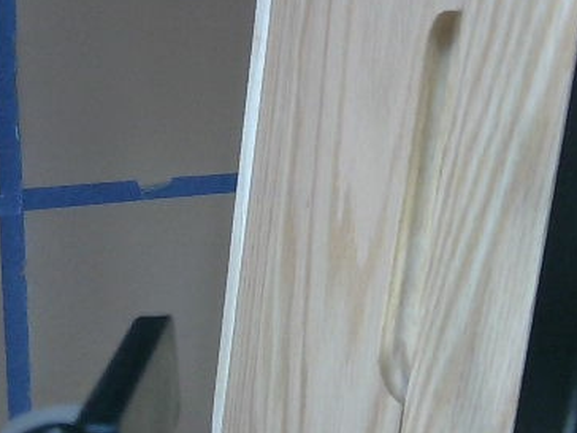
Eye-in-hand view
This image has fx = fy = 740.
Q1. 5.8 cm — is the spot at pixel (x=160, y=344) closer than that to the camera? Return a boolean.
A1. False

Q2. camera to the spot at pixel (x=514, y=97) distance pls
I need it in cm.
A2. 18.6 cm

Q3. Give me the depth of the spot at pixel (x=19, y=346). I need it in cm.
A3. 35.0 cm

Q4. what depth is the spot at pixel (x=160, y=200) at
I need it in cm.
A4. 35.7 cm

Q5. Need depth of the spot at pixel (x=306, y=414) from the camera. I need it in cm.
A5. 30.3 cm

